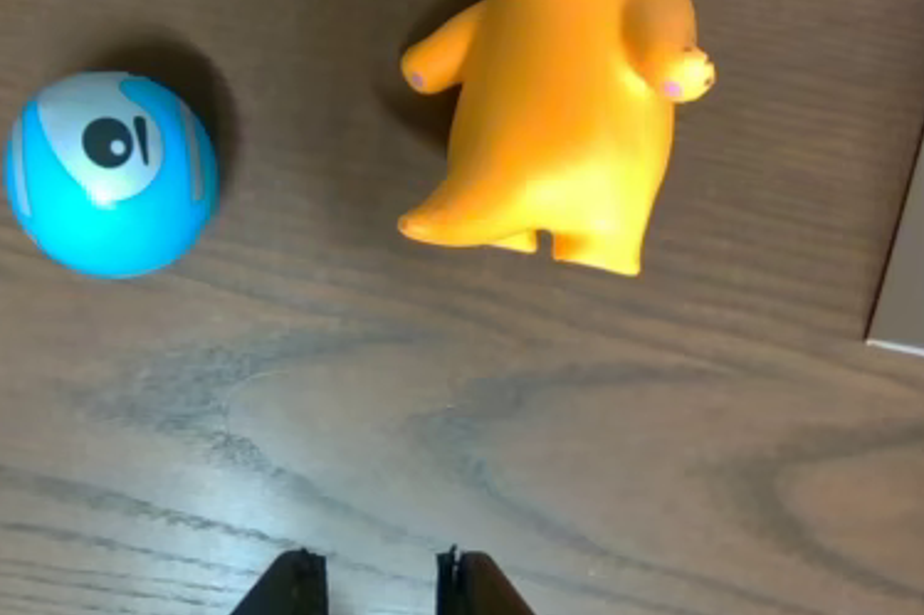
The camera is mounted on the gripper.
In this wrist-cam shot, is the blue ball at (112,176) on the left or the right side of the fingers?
Left, that's it.
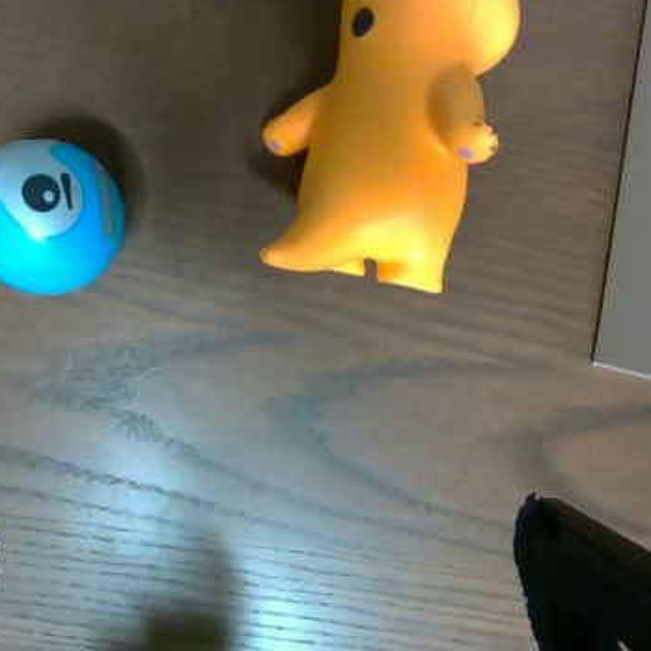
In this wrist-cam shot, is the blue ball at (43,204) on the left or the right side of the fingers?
Left, that's it.
